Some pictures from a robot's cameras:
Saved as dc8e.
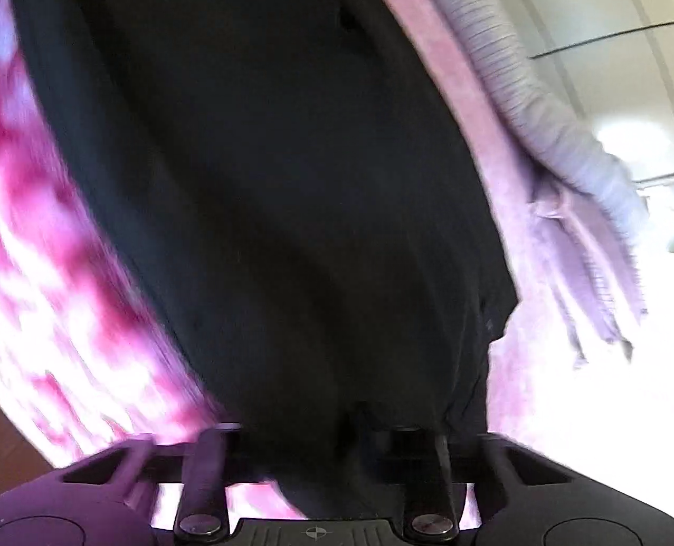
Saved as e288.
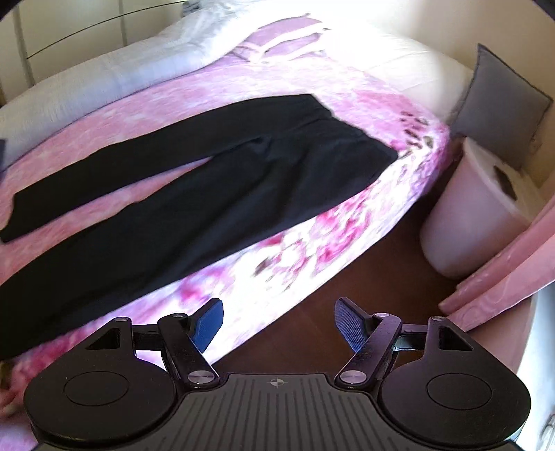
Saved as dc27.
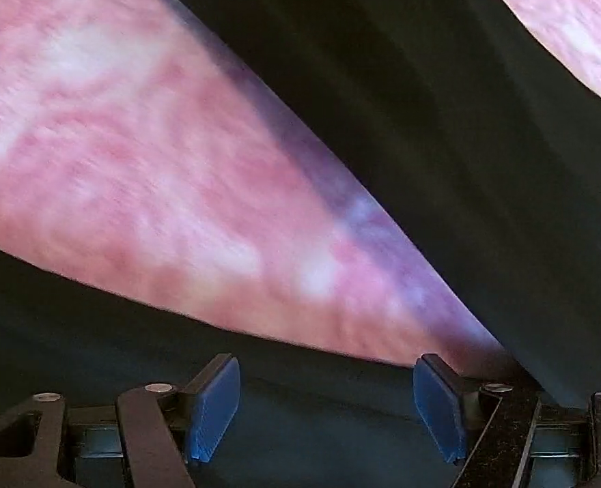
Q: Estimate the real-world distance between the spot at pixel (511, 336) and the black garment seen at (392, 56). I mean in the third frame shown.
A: 152 millimeters
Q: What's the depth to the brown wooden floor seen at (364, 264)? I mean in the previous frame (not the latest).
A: 984 millimeters
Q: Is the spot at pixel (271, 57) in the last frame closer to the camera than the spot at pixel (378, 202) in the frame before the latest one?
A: Yes
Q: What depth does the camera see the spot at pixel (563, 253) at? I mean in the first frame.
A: 743 millimeters
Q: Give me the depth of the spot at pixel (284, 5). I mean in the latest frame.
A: 238 millimeters
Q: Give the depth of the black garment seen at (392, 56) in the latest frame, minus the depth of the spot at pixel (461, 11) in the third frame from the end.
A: -364 millimeters
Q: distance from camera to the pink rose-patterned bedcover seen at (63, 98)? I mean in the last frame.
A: 197 millimeters
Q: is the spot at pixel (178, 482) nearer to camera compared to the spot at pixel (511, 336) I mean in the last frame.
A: Yes
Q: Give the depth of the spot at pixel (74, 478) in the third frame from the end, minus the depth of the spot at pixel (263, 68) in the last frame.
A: -168 millimeters
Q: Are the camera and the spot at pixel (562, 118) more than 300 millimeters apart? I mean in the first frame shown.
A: Yes
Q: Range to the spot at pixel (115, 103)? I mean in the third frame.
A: 203 millimeters
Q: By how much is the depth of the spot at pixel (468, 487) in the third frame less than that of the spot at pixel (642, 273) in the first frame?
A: 674 millimeters
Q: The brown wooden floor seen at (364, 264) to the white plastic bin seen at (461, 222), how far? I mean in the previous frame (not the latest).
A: 434 millimeters
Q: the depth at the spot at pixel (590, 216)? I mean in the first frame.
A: 707 millimeters
